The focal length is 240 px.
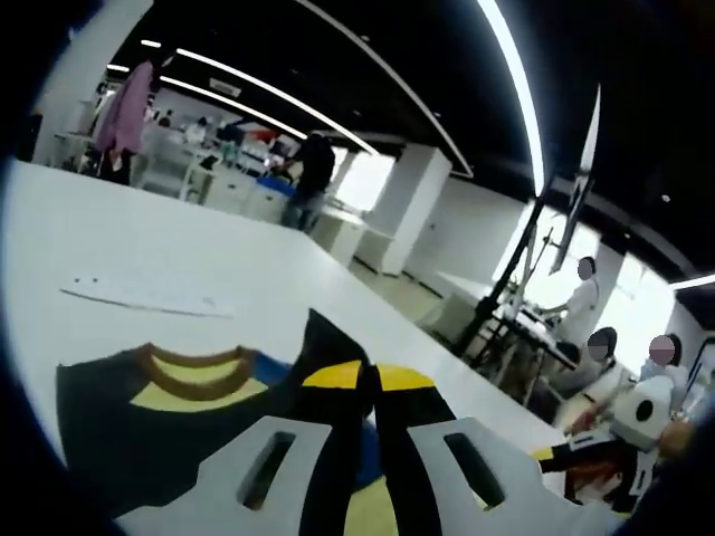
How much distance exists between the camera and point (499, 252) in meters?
4.268

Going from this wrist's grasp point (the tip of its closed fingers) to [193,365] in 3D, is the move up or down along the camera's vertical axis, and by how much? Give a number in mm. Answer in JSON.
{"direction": "down", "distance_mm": 60}

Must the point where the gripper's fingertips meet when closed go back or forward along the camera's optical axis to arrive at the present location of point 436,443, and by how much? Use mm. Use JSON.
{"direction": "back", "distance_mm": 76}

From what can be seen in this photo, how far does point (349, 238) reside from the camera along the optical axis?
9.904ft

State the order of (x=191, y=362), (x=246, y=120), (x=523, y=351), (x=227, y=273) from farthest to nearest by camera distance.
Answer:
(x=246, y=120)
(x=523, y=351)
(x=227, y=273)
(x=191, y=362)

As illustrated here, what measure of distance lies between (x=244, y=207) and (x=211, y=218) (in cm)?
156.5

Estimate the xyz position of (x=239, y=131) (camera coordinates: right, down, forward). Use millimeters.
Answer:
(-3136, -3193, 4554)

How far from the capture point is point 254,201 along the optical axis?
6.615 ft

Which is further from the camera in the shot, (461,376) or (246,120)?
(246,120)

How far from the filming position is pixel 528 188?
3.851m

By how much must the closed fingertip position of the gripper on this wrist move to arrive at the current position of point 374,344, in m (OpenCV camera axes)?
(0.016, 0.106, 0.304)

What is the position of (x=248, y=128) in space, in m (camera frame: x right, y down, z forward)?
(-2.941, -3.274, 4.658)

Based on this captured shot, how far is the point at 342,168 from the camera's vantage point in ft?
18.643

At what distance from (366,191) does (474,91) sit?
11.186 feet

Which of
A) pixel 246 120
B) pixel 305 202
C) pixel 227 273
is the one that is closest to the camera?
pixel 227 273

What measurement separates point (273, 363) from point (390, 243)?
13.504ft

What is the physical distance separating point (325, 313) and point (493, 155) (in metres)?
4.347

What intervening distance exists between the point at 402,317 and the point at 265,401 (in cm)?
46.7

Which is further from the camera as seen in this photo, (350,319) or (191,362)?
(350,319)

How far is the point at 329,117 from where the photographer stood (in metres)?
4.638

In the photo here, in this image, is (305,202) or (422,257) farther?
(422,257)

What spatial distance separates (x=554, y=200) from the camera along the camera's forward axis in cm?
334.1

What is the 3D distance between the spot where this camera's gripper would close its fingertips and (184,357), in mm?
211

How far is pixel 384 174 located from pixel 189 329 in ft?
17.560

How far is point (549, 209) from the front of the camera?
3488 mm

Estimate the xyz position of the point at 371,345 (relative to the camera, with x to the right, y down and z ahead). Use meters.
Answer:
(0.007, 0.156, 0.420)

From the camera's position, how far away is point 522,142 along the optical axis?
8.611 feet
